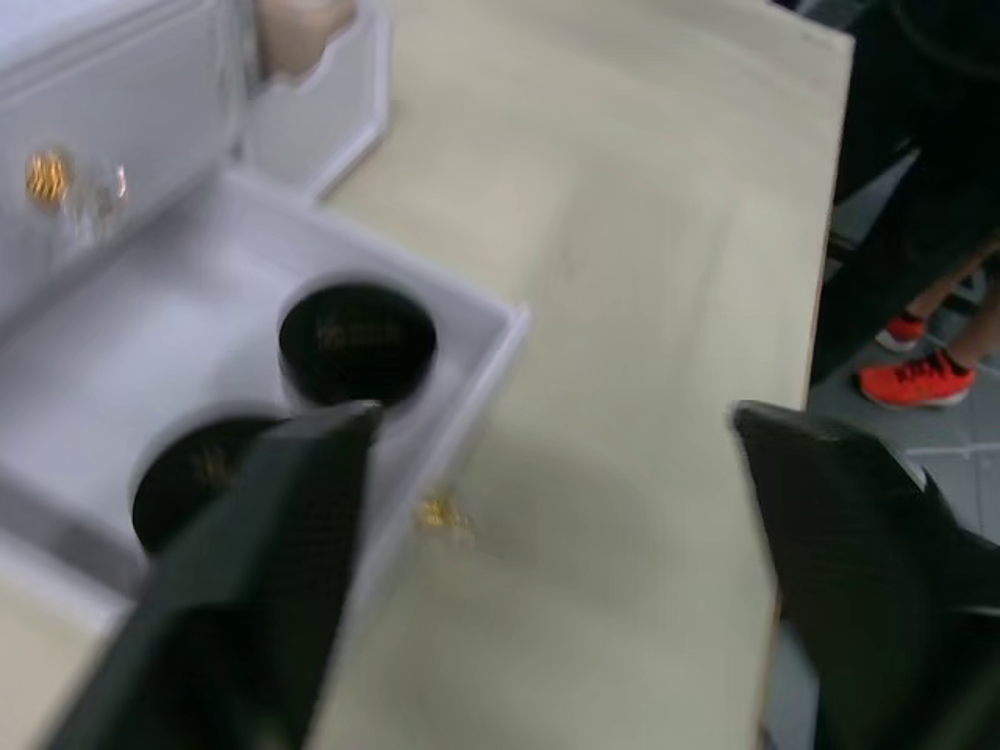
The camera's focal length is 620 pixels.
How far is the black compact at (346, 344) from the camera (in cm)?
19.1
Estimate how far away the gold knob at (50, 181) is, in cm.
15.5
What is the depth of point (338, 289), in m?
0.20
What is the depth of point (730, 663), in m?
0.20
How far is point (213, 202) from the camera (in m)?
0.23
